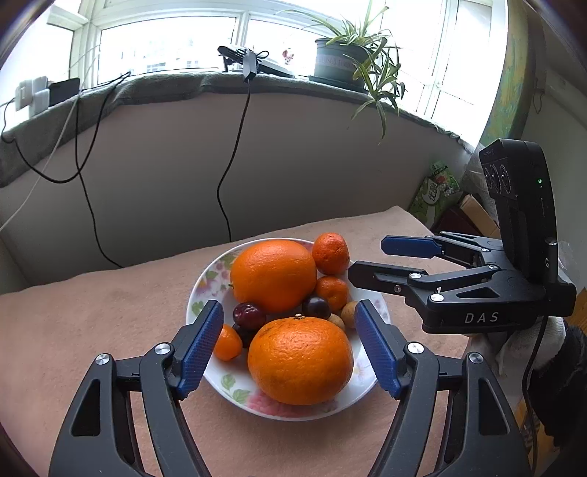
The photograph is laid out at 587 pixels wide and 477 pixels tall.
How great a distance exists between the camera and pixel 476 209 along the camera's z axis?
557 mm

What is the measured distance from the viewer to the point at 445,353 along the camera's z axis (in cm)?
19.2

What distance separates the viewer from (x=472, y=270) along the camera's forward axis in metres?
0.098

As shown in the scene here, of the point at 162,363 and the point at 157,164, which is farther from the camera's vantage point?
the point at 157,164

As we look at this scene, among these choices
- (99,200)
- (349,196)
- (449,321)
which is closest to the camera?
(449,321)

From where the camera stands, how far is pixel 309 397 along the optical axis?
0.112 meters

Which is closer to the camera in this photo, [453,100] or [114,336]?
[114,336]

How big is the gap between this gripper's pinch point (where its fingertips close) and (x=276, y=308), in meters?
0.051

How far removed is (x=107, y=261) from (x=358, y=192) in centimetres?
59.6

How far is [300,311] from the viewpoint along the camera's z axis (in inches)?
7.43

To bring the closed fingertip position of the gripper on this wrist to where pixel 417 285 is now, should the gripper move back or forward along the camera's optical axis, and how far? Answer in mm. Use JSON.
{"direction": "back", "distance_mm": 21}

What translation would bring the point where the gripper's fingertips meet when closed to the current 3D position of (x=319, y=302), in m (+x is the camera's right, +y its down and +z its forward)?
(0.025, 0.013, 0.047)

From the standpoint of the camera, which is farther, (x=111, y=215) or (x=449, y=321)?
(x=111, y=215)

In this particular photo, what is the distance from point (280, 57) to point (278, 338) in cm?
116.0

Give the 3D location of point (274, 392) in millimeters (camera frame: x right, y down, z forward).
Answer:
(-9, 89, 114)

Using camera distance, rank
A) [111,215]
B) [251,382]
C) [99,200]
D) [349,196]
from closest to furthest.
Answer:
[251,382], [99,200], [111,215], [349,196]

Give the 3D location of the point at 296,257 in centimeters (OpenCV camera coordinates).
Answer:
(0.6, 1.1, 18.2)

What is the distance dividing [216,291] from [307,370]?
11.5cm

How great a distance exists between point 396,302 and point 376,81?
329mm

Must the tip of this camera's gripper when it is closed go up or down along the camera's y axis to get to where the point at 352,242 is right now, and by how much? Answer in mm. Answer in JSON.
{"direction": "up", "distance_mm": 37}

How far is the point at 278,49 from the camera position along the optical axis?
0.787m

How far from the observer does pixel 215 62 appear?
2.522 feet

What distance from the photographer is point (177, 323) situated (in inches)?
7.16

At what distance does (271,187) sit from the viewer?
16.39 inches

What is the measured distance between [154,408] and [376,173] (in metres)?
0.613

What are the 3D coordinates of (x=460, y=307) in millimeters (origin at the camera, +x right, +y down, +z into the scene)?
(80, 30, 80)

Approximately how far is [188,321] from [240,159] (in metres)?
0.277
